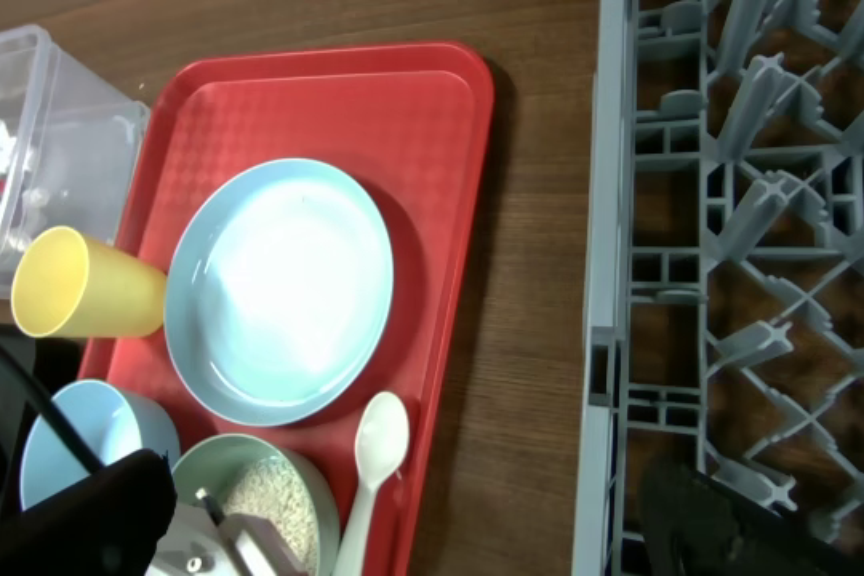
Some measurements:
(1) What is the Euclidean distance from the gripper fingertips to the dishwasher rack located at column 856, row 224? Answer in inches. Number only.
Solution: 10.3
(2) hmm, the plate located at column 280, row 274... left of my hand or right?
Solution: left
(3) Please estimate how far the plate located at column 280, row 274 lies ahead of the gripper tips along its pointing axis. Answer in inches. Number only.
Solution: 10.6
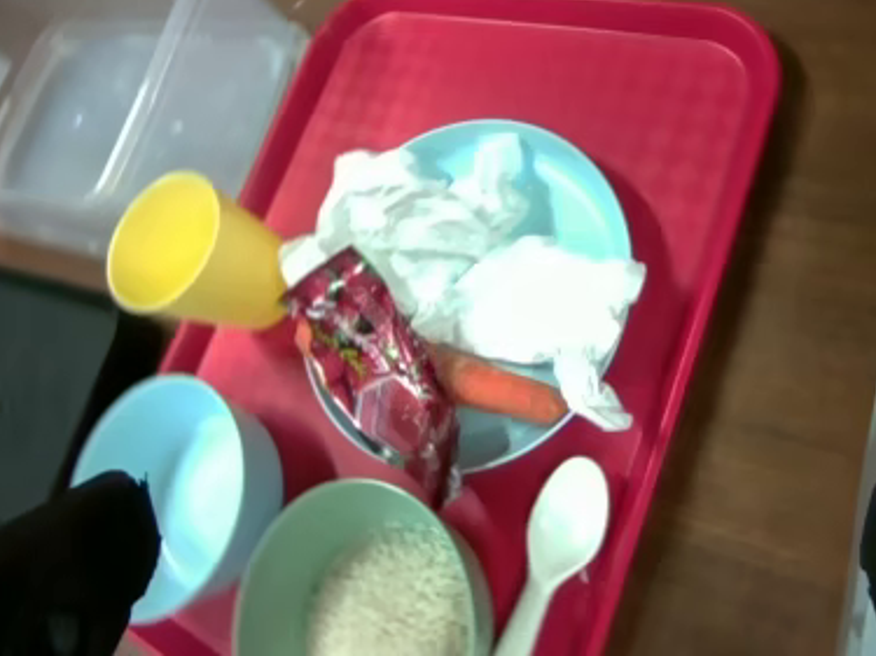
(4) What is the Euclidean distance from the gripper fingertips to the red tray located at column 643, row 75? Answer in inches. Number only.
Solution: 13.3
(5) hmm, the plate located at column 575, row 213... left of my hand or right?
Solution: right
(6) Please estimate how far the red wrapper located at column 367, row 353 lies ahead of the gripper tips along its pointing axis. Answer in inches. Number only.
Solution: 9.3
